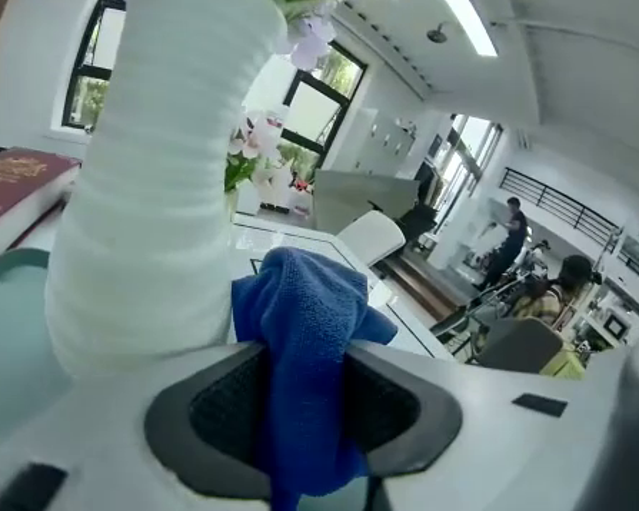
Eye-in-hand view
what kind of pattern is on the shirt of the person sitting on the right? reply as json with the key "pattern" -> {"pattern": "plaid"}
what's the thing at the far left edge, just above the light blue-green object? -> a dark red book
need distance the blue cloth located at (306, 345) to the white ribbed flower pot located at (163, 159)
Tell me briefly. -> 8.6 centimeters or so.
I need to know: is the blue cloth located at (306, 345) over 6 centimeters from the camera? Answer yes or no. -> yes
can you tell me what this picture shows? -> a robot gripper holds a blue cloth over a white table next to a tall white vase, with people and desks in a bright office behind.
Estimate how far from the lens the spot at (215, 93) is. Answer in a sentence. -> Its depth is about 5.3 centimeters.
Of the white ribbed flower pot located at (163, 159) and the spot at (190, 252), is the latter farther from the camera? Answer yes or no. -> yes
